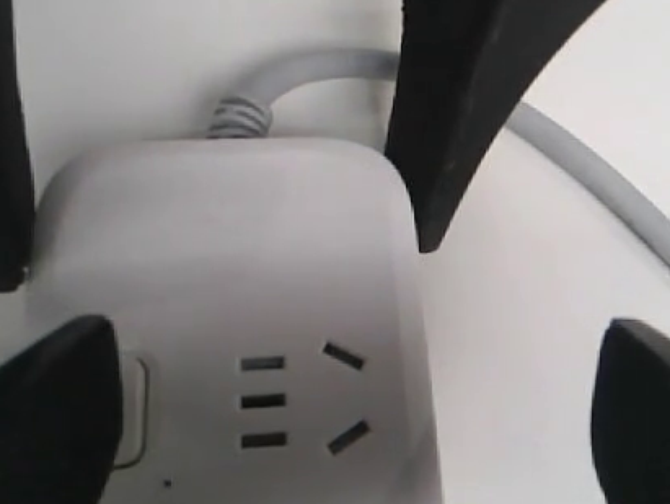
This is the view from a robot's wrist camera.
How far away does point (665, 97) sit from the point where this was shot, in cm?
19.2 cm.
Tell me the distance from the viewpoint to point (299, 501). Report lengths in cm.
13.6 cm.
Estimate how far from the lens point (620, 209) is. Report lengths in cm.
18.3 cm.
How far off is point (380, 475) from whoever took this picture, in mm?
138 mm.
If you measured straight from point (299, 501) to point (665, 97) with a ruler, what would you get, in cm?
12.9 cm.
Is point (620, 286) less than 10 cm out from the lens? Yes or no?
No.
